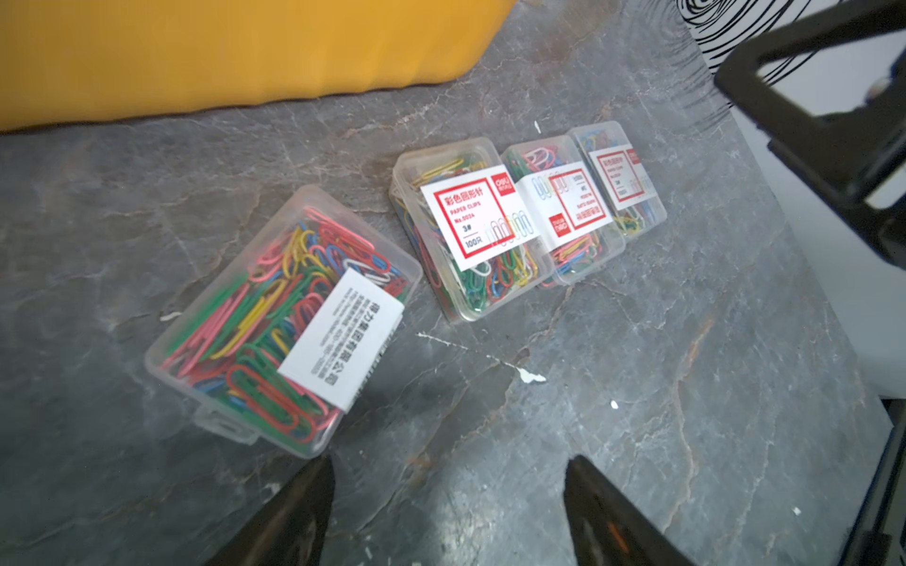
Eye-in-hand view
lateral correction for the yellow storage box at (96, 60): Left.
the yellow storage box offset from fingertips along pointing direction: 3.4 centimetres.
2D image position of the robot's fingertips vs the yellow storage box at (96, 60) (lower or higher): Lower.
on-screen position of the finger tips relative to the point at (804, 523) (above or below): Above.
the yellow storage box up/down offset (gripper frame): 10.0 centimetres up.
